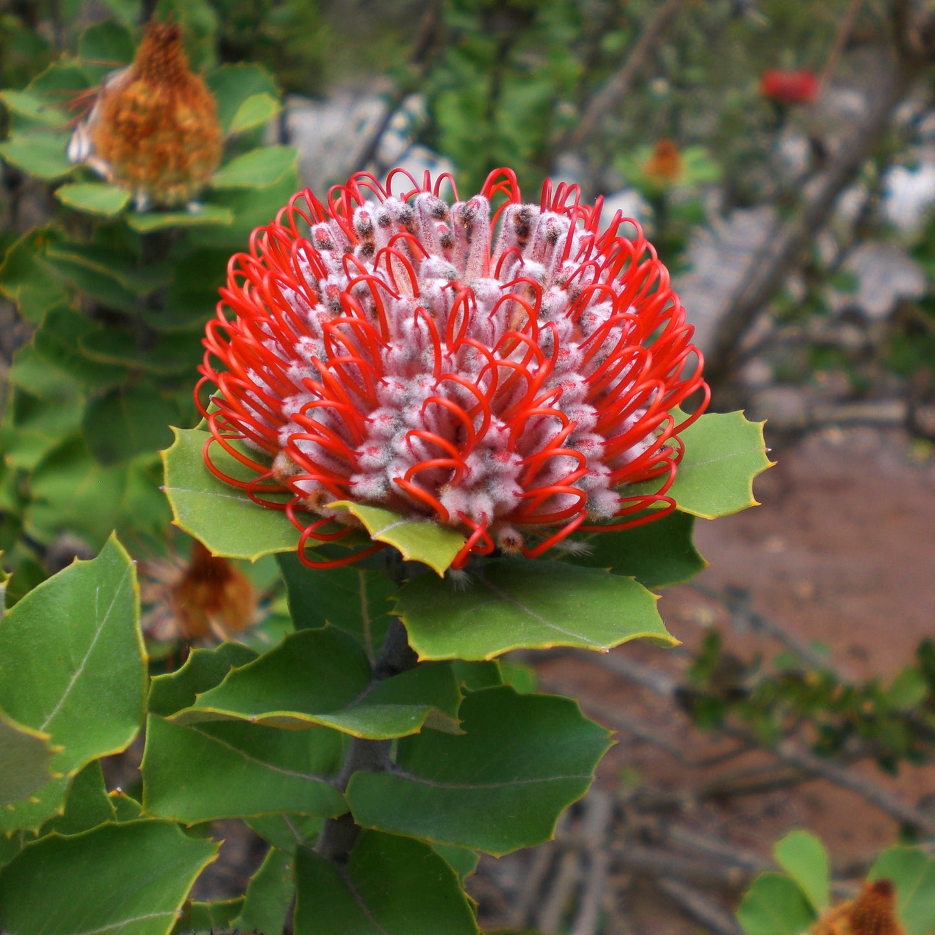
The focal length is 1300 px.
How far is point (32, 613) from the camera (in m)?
0.241
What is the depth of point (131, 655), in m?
0.234
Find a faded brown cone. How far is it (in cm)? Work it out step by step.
Position in the image: (153, 124)
Opposite edges: (146, 205), (161, 23)
Apparent span = sqrt((161 - 146)^2 + (205 - 23)^2) = 183 px
Real span ≈ 5.3 cm
Depth = focal length * real span / apparent span = 1300 * 5.3 / 183 = 37.7 cm
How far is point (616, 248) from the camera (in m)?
0.274
